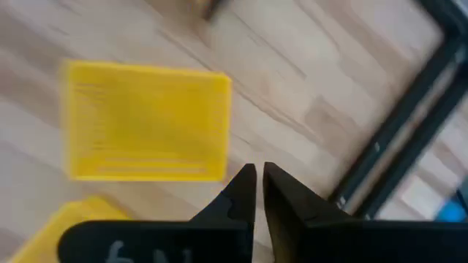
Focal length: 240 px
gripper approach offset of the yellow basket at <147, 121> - 6.9 in.
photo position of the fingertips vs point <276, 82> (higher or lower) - Lower.
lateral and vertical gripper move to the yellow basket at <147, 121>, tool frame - 4.8 in left and 1.3 in down.
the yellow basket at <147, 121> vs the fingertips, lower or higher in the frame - Higher.
